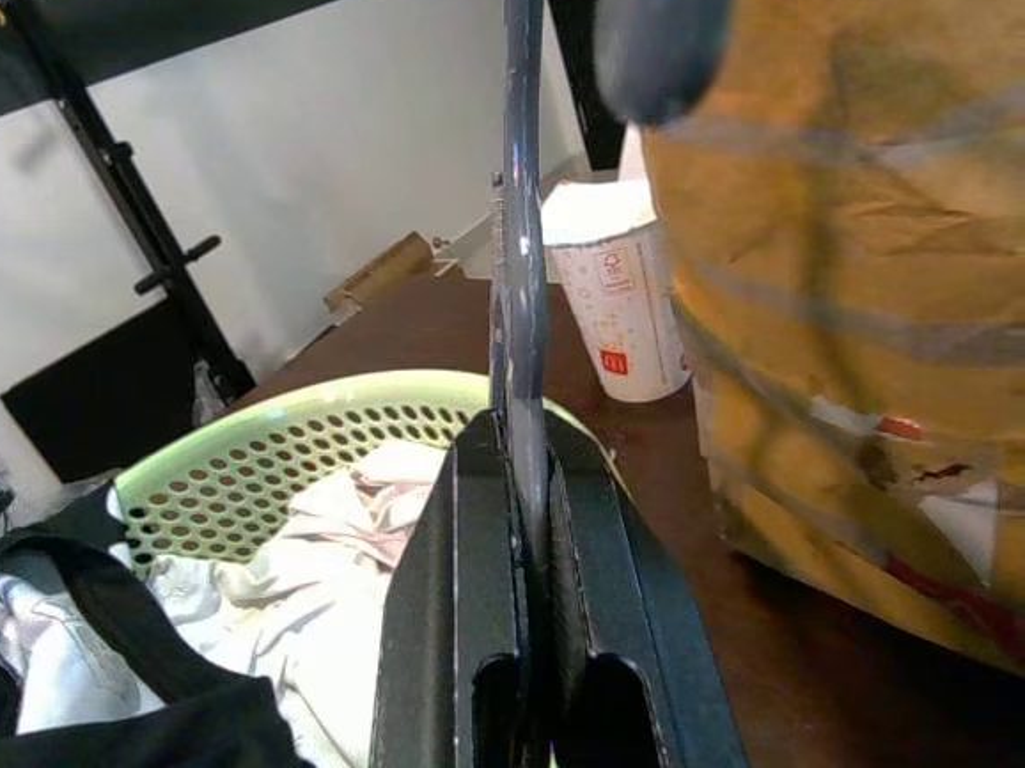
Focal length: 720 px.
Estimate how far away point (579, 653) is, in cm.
6.6
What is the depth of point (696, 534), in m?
0.355
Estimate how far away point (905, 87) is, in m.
0.137
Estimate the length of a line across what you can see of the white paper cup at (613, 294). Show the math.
Physical size ≈ 14.1 cm
Edge pixels: (591, 184), (636, 401)
Apparent size = sqrt((636 - 591)^2 + (401 - 184)^2) = 222 px
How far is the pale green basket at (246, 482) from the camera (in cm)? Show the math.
Physical size ≈ 21.2 cm
Edge pixels: (128, 542), (467, 372)
Apparent size = sqrt((467 - 128)^2 + (542 - 372)^2) = 379 px
Distance from the camera = focal length * physical size / apparent size = 720 * 21.2 / 379 = 40.3 cm
